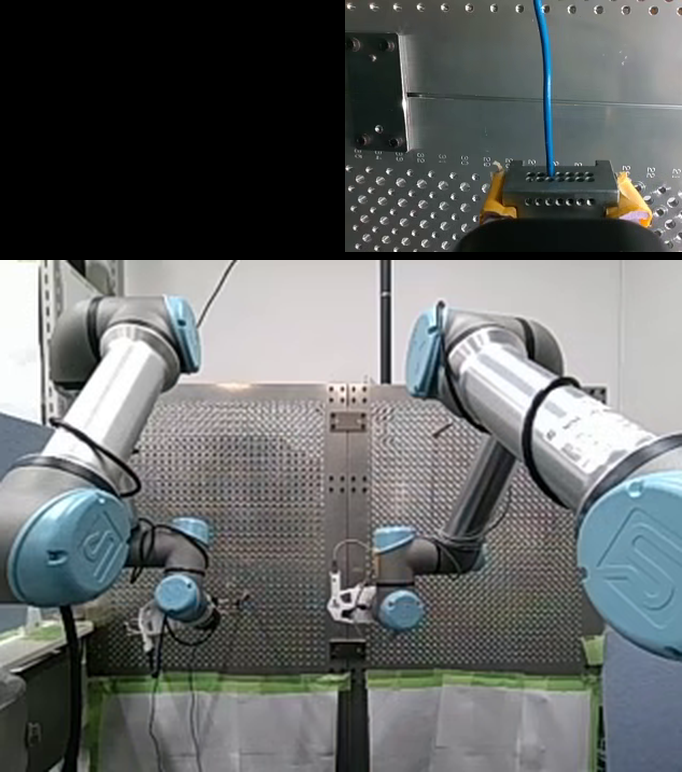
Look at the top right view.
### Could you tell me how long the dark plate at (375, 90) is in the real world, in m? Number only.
0.099

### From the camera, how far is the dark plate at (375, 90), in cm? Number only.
27.5

